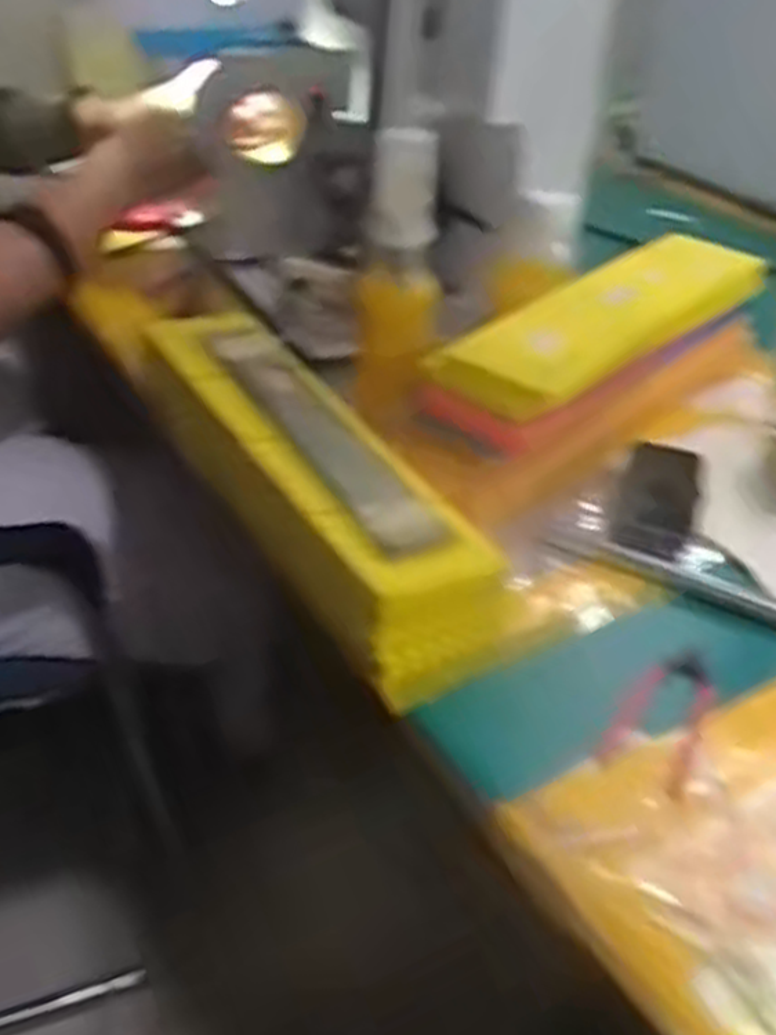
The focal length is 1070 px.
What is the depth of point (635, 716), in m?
0.534
